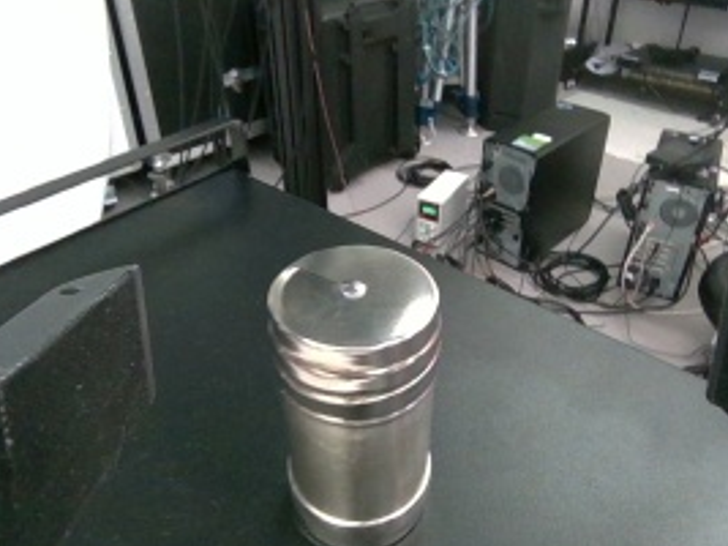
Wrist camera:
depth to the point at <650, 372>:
22 cm
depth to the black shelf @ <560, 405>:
21 cm
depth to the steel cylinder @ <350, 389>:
13 cm
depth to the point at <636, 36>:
282 cm
